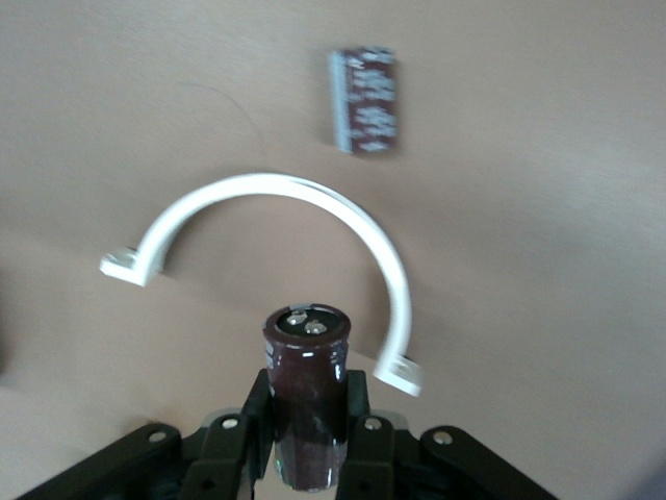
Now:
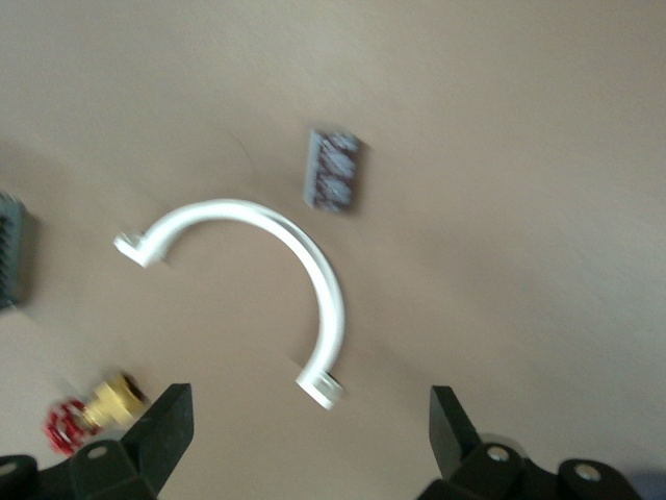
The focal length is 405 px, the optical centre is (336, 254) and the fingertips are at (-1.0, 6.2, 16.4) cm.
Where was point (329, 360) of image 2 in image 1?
[402, 343]
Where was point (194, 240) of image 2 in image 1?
[195, 233]
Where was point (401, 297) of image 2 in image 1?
[473, 242]
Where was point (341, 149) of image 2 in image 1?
[375, 65]
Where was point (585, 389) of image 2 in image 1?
out of view
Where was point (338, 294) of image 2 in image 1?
[397, 259]
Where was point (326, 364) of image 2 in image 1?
[400, 347]
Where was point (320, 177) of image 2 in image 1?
[355, 110]
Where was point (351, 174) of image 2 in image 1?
[390, 95]
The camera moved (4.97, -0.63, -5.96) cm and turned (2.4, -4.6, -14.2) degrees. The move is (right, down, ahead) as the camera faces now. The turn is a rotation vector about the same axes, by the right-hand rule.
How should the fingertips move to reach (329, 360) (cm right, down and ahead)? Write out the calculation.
Same point in image 1: (402, 343)
Lens distortion: small
With the camera's turn undone = (402, 343) rotated by (-2.4, 4.6, 14.2) degrees = (410, 380)
Parallax in x = 410 − 329 = 81 px
Pixels from centre = 410 − 336 = 74 px
Depth = (focal length × move right − pixels from centre × move ahead) / parallax = (405 × 4.97 − 74 × (-5.96)) / 81 = (2012.85 − (-441.04)) / 81 = 2453.89 / 81 = 30.3 cm
Right of the camera = (x − centre x) × depth / focal length = (329 − 336) × 30.3 / 405 = -0.5 cm
Down from the camera = (y − centre y) × depth / focal length = (360 − 254) × 30.3 / 405 = 7.9 cm
Offset = (right, down, depth) − fingertips = (-0.5, 7.9, 30.3) − (-1.0, 6.2, 16.4) = (0.5, 1.7, 13.9) cm
Is that point where the fingertips would close? no
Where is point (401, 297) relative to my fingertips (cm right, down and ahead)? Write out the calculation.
Same point in image 1: (473, 242)
Lens distortion: small
With the camera's turn undone = (473, 242) rotated by (-2.4, 4.6, 14.2) degrees = (507, 298)
Parallax in x = 507 − 401 = 106 px
Pixels from centre = 507 − 336 = 171 px
Depth = (focal length × move right − pixels from centre × move ahead) / parallax = (405 × 4.97 − 171 × (-5.96)) / 106 = (2012.85 − (-1019.16)) / 106 = 3032.01 / 106 = 28.6 cm
Right of the camera = (x − centre x) × depth / focal length = (401 − 336) × 28.6 / 405 = 4.6 cm
Down from the camera = (y − centre y) × depth / focal length = (297 − 254) × 28.6 / 405 = 3.0 cm
Offset = (right, down, depth) − fingertips = (4.6, 3.0, 28.6) − (-1.0, 6.2, 16.4) = (5.6, -3.2, 12.2) cm
Is that point where the fingertips would close? no
